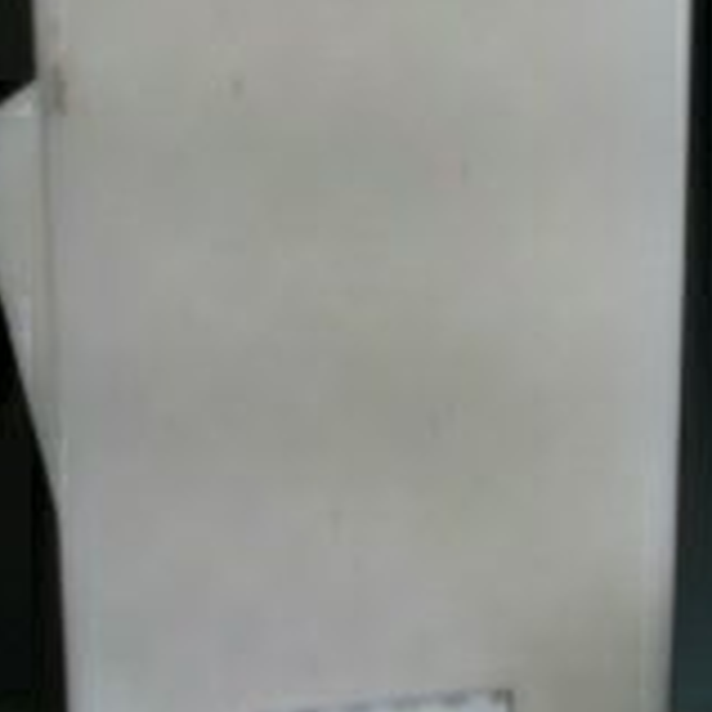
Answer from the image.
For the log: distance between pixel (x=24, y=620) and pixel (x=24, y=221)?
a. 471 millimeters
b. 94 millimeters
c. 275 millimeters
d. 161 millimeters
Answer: d
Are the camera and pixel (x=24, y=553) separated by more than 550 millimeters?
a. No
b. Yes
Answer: a
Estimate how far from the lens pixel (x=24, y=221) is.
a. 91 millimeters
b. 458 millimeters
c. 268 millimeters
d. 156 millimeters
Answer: a
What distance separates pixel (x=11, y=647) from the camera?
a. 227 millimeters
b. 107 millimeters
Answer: a
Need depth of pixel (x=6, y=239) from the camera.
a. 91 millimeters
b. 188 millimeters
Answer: a
